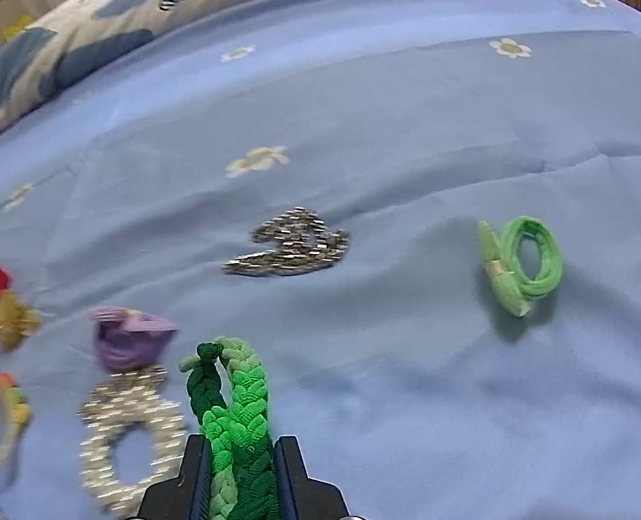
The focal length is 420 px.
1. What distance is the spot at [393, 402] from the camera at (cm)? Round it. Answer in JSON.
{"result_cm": 16}
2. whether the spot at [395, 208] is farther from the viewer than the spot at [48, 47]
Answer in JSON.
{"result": false}
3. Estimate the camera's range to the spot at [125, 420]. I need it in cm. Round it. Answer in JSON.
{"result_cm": 17}
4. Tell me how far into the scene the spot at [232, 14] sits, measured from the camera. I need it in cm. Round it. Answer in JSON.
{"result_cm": 68}
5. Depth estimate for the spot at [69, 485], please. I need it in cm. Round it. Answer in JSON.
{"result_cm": 15}
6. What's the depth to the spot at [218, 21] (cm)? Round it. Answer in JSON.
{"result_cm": 67}
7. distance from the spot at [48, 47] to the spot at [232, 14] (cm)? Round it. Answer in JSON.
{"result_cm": 39}
